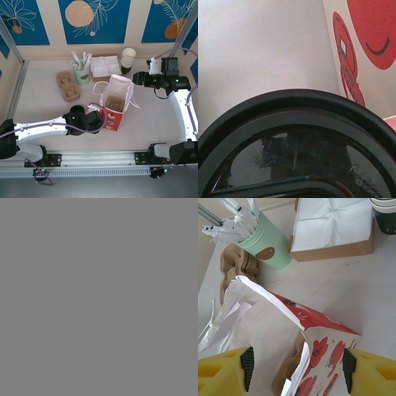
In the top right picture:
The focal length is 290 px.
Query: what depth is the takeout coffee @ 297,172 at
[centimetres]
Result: Estimated at 8.5 centimetres.
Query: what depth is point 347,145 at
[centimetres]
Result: Estimated at 8.6 centimetres.
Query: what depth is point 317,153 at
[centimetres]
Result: Estimated at 8.6 centimetres.
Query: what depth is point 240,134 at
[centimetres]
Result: Estimated at 8.6 centimetres.
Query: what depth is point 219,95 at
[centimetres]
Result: Estimated at 21.4 centimetres.
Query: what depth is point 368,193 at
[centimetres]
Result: Estimated at 8.4 centimetres.
